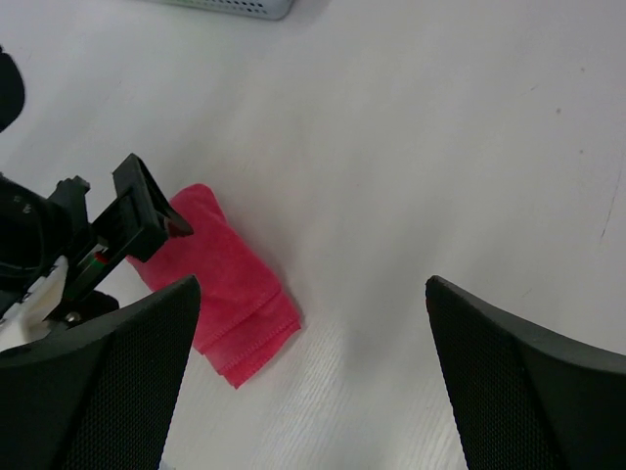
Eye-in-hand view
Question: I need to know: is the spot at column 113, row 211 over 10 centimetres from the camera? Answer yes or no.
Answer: yes

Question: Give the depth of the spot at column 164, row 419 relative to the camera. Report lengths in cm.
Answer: Estimated at 11.9 centimetres.

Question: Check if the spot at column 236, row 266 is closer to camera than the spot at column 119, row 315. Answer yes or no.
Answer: no

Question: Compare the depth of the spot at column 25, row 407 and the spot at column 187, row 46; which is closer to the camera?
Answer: It looks like the spot at column 25, row 407 is nearer.

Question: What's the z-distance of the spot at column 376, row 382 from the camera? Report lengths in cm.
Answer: Around 34.5 centimetres.

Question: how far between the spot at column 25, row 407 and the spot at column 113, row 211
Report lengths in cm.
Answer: Around 19.4 centimetres.

